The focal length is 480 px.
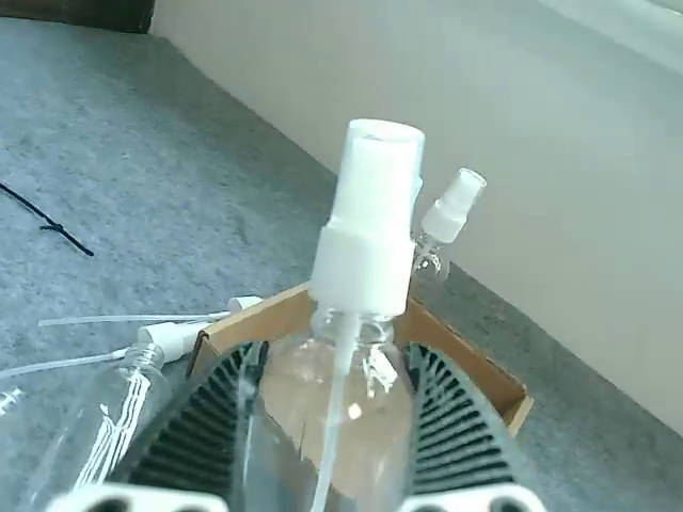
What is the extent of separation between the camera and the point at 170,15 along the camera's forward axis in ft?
2.140

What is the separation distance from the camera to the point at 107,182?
14.90 inches

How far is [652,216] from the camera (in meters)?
0.394

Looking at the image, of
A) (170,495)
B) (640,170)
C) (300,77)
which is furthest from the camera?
(300,77)

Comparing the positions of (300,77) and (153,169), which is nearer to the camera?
(153,169)

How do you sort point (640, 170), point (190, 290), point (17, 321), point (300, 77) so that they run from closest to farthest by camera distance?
point (17, 321), point (190, 290), point (640, 170), point (300, 77)

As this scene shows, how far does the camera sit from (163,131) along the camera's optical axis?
47.7 centimetres

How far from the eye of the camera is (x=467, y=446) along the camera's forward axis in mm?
87

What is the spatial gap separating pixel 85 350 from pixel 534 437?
0.296 meters

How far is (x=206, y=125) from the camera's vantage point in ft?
1.723

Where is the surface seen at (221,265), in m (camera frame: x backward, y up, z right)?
(-0.355, -0.006, -0.097)

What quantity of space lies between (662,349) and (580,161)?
0.574ft

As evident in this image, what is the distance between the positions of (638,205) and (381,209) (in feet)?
1.238

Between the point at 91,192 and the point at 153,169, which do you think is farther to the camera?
the point at 153,169

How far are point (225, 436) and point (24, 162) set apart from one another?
0.363m

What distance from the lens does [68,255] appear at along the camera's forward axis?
304 mm

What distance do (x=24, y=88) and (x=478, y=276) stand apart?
0.467 metres

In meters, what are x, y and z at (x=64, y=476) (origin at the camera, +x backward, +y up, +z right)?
(-0.206, -0.094, -0.124)

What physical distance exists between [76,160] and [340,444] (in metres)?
0.379

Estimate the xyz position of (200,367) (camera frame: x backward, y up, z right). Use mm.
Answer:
(-251, -58, -80)

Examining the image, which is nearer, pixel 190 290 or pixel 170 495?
pixel 170 495

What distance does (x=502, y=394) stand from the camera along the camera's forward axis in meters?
0.321

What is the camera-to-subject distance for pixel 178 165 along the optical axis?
438 mm
